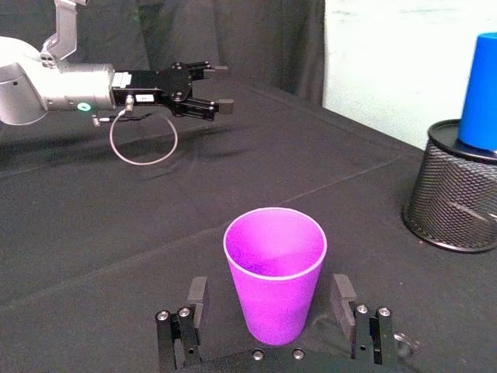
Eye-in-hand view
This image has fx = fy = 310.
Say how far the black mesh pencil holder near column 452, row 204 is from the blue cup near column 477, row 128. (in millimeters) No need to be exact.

66 mm

